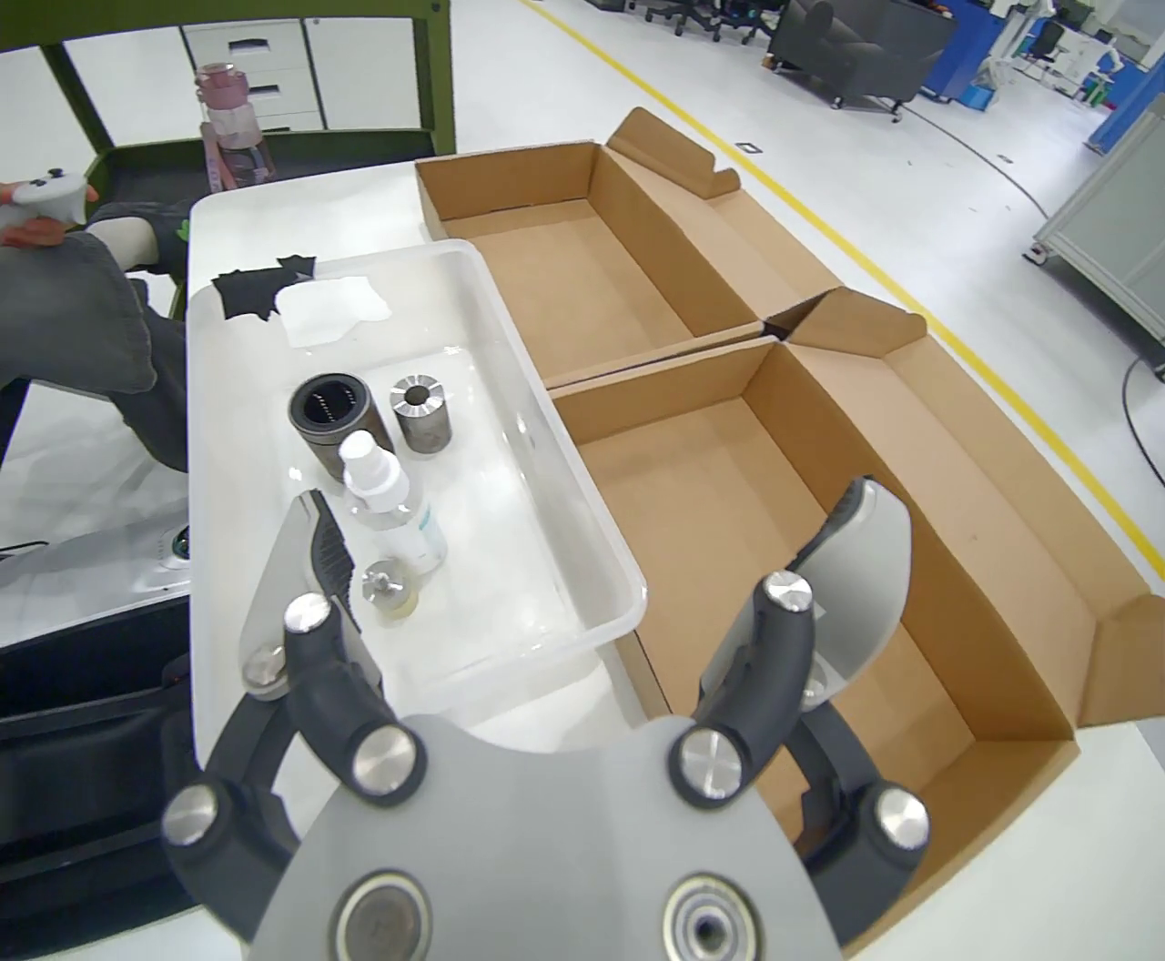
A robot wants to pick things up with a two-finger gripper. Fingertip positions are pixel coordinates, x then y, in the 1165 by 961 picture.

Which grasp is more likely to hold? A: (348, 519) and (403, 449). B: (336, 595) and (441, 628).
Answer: A

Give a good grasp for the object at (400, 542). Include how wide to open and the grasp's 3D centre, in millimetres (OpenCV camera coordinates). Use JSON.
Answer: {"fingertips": [[350, 533], [407, 439]], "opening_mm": 56, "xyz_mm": [-93, 11, 215]}

